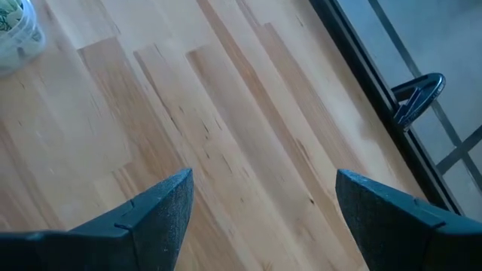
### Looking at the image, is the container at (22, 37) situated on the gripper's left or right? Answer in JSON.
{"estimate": "left"}

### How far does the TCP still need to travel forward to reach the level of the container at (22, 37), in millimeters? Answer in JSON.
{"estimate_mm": 106}

